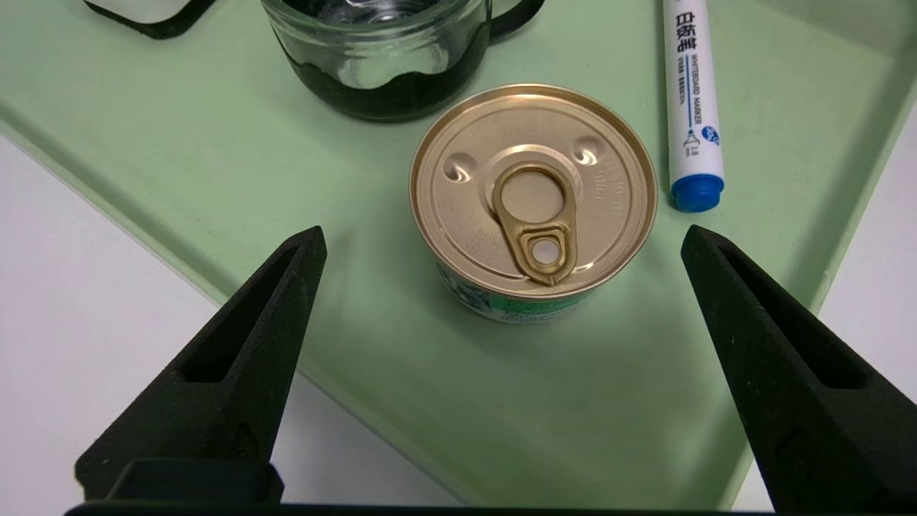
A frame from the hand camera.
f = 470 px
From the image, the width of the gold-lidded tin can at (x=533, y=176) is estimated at 7cm.
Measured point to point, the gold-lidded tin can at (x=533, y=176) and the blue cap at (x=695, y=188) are 6cm apart.
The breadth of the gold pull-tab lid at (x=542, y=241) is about 2cm.
